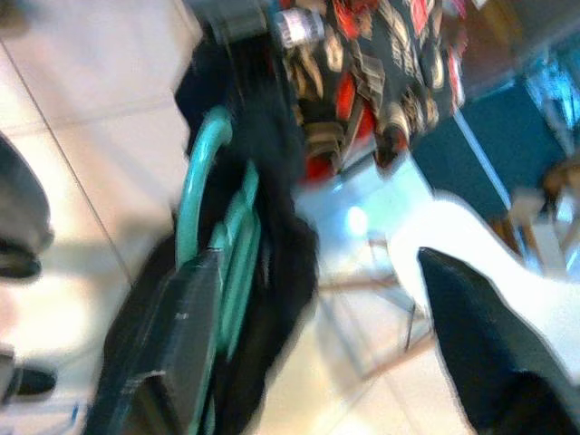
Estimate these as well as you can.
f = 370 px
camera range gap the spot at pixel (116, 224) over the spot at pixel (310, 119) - 49 centimetres
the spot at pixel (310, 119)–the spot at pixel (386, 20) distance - 17 centimetres
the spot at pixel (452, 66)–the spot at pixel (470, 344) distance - 74 centimetres
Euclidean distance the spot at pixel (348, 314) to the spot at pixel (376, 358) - 17 centimetres
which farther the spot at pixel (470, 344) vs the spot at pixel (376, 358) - the spot at pixel (376, 358)
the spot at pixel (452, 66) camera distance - 69 centimetres
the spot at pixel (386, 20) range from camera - 48 centimetres
